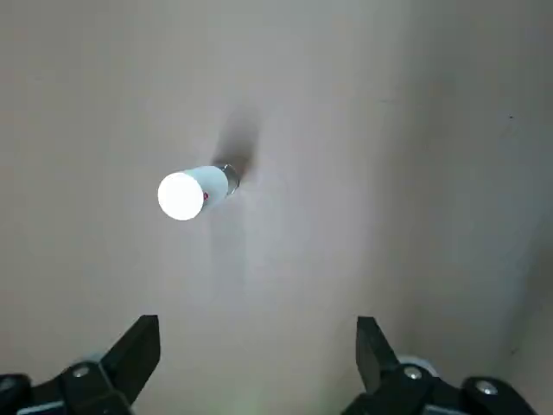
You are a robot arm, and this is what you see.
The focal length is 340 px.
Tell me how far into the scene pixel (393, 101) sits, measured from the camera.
20.6 in
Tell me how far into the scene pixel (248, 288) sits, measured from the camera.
24.3 in
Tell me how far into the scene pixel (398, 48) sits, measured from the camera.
20.0 in
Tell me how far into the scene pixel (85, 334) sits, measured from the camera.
26.9 in
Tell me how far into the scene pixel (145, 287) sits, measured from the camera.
25.3 in
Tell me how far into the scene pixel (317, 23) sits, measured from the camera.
20.2 in
